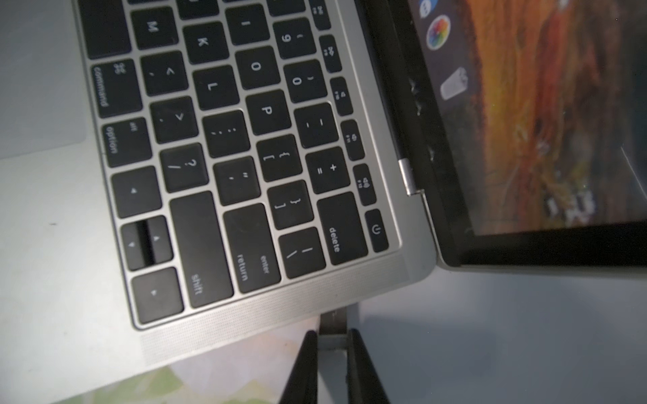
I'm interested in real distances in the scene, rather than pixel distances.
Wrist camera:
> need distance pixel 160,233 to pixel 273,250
4.1 cm.
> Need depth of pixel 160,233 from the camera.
8.3 cm.
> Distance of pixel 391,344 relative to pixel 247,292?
6.6 cm.
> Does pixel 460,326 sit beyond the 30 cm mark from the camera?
No.
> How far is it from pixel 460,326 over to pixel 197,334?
11.2 cm.
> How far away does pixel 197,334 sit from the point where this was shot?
8.3 cm.
